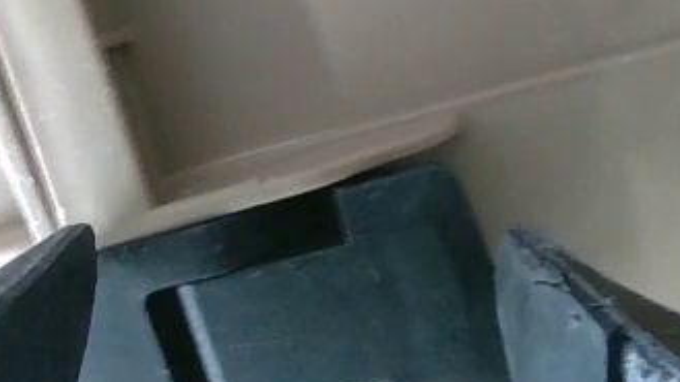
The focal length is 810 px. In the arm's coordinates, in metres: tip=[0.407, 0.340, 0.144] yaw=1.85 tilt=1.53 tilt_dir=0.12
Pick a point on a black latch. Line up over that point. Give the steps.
Black latch: at (306, 323)
Spot straight below the gripper: (356, 231)
Error right in the picture: about 0.014 m, ignoring height (the point only appears left of the landing spot because of the viewpoint)
Error up in the picture: about 0.006 m, ignoring height (the point only appears below the landing spot because of the viewpoint)
Picture right, in the arm's axes = (cos(yaw), sin(yaw)) = (cos(1.85), sin(1.85)) = (-0.276, 0.961)
Picture up, in the arm's axes = (-sin(yaw), cos(yaw)) = (-0.961, -0.276)
Move = error right * picture right + error up * picture up = 0.014 * (-0.276, 0.961) + 0.006 * (-0.961, -0.276) = (-0.010, 0.012) m
New position = tip + move = (0.407, 0.340) + (-0.010, 0.012) = (0.397, 0.352) m
Distance to move = sqrt((-0.010)^2 + 0.012^2) = 0.016 m
Already lined up (within 0.02 m)? 0.016 < 0.02, so yes
